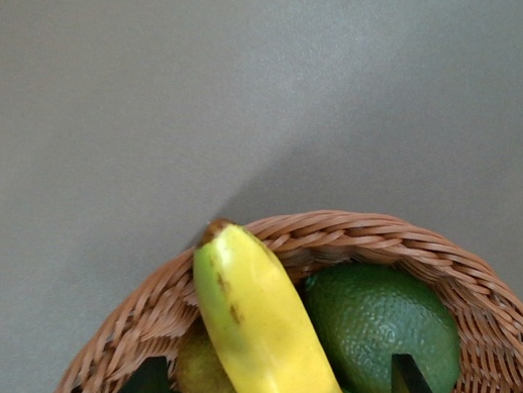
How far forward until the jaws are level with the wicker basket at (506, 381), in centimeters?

4 centimeters

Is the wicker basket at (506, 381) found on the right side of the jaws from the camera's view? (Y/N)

Y

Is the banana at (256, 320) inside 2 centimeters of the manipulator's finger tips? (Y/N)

N

